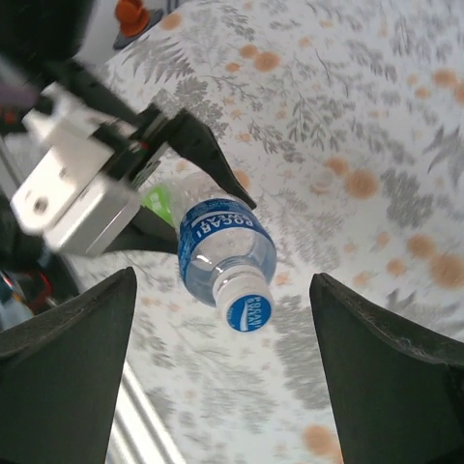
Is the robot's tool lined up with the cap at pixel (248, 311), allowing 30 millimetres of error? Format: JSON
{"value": false}
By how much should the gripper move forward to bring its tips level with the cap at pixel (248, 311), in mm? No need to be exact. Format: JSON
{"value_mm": 15}
